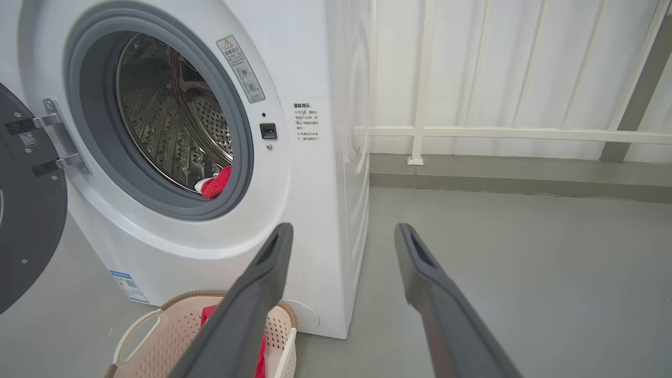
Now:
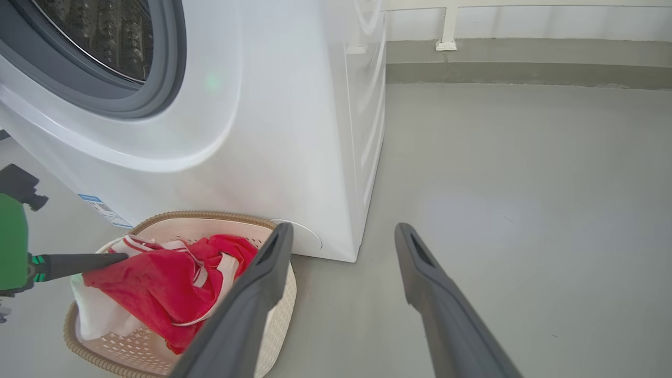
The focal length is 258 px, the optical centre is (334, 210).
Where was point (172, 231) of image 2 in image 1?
[195, 307]
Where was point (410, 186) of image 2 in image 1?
[390, 273]
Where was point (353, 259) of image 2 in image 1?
[344, 336]
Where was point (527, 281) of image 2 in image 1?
hidden
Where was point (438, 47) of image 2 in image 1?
[409, 162]
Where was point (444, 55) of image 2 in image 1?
[414, 168]
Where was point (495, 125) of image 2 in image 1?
[457, 224]
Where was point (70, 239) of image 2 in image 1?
[85, 311]
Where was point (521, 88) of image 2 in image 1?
[476, 195]
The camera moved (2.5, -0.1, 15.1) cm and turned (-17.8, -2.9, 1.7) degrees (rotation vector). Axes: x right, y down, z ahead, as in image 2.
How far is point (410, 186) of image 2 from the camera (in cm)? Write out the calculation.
In image 1: (390, 273)
Lens distortion: small
Without the rotation = (390, 273) rotated by (17.8, 2.9, -1.7) degrees = (403, 190)
Parallax in x = 403 − 410 = -7 px, too small to triangulate
Depth by eye ≈ 62.8 cm
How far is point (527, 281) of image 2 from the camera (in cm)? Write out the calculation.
In image 1: hidden, so can't triangulate
Depth by eye ≈ 44.3 cm
